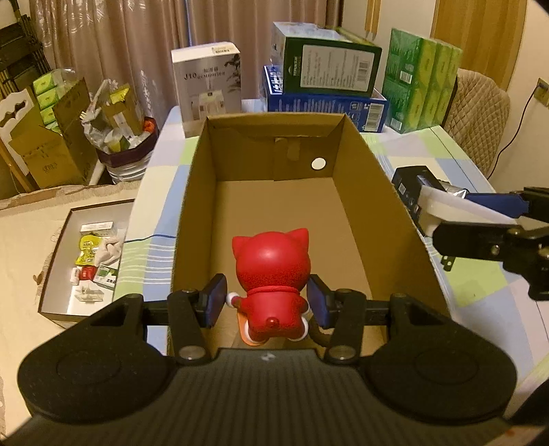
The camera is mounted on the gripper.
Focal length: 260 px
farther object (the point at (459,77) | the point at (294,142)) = the point at (459,77)
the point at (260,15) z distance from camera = 1.096 m
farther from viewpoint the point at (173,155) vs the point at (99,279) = the point at (99,279)
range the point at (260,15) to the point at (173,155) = 1.180 m
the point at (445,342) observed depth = 0.052 m
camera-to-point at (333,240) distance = 0.356 m
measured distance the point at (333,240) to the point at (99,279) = 0.596 m
